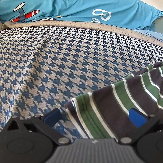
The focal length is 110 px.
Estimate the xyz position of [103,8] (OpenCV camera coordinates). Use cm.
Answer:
(8.1, -30.2, 35.0)

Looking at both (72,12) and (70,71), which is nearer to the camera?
(70,71)

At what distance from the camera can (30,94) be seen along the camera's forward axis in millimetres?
174

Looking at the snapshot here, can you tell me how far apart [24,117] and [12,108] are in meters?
0.03

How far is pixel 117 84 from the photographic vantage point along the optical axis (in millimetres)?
183

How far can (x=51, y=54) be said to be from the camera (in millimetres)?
257

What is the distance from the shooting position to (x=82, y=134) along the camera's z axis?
13.8 centimetres

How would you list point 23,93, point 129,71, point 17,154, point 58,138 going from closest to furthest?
point 17,154, point 58,138, point 23,93, point 129,71

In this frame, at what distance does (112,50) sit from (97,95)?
0.18 meters

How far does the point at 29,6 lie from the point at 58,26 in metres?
0.20

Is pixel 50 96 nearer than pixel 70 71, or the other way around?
pixel 50 96

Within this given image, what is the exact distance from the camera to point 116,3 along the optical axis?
13.00 inches

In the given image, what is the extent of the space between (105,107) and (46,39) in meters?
0.27

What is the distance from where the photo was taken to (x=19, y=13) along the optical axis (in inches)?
14.42

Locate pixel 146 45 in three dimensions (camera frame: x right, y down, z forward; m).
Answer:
(0.252, -0.148, 0.342)

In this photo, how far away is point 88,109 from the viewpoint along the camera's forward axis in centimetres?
15.5

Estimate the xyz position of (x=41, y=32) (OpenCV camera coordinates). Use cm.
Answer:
(-14.7, -17.4, 32.7)

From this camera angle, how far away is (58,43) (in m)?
0.29

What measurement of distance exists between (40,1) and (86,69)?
1.325 feet

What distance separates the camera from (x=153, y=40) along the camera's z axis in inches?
14.29

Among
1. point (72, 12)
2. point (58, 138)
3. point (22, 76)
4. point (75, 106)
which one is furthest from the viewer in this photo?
point (72, 12)

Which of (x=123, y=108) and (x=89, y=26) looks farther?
(x=89, y=26)

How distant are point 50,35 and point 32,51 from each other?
9.8cm
